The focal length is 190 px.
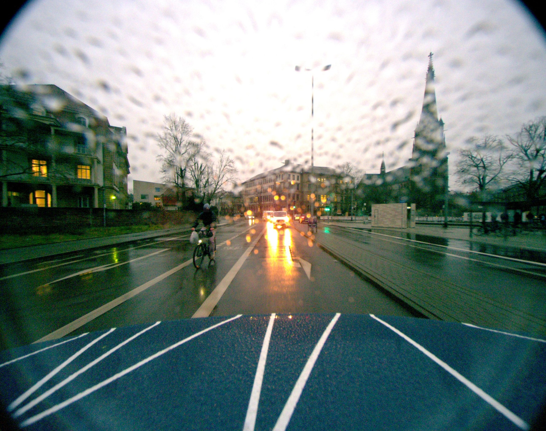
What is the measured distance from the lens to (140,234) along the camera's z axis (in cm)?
1575

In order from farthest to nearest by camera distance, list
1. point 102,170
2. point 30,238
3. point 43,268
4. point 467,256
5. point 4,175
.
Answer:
1. point 102,170
2. point 4,175
3. point 30,238
4. point 467,256
5. point 43,268

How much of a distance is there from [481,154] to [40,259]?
73.9 meters

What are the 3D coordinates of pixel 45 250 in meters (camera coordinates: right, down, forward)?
(-10.73, 1.56, 8.99)

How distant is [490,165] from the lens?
45707mm

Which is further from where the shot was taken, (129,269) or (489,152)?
(489,152)

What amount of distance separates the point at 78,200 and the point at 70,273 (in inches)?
1439

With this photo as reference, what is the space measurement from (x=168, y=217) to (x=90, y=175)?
2028 cm

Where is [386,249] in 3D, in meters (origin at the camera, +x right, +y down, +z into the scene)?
(12.89, 3.64, 22.10)

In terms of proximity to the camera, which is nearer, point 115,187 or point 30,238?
point 30,238

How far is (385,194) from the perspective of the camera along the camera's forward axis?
70.5 metres

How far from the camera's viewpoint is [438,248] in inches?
383

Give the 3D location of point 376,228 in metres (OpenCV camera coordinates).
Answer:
(12.28, 1.27, 23.10)

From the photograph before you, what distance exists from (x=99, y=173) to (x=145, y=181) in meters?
52.7

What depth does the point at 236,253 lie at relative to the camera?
824 centimetres

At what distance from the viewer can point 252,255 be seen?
8.06 meters

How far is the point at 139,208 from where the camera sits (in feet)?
86.9

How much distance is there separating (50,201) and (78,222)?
48.0 feet

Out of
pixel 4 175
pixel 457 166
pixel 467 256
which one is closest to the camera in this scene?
pixel 467 256

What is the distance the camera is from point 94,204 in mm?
32379

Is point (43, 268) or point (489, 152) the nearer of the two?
point (43, 268)

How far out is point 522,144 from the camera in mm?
41155

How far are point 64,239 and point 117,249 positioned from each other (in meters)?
4.44
